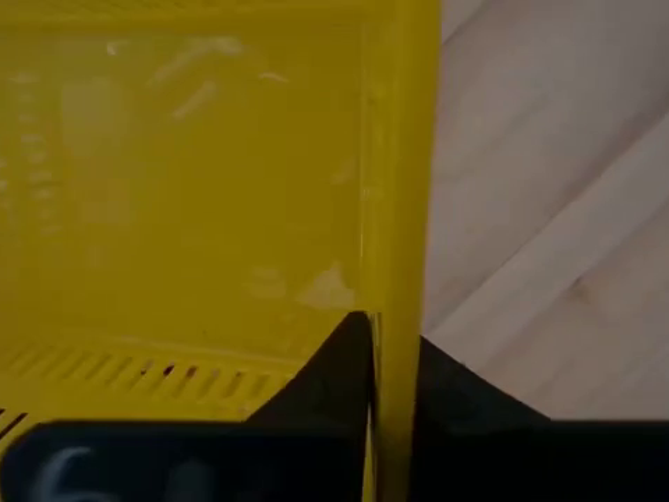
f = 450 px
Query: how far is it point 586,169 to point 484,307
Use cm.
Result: 11.8 cm
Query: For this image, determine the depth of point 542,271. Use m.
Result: 0.325 m
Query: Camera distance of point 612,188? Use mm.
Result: 311 mm
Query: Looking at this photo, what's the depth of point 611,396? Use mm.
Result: 346 mm
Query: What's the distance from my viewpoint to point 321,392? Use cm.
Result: 6.6 cm
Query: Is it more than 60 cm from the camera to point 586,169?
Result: nope
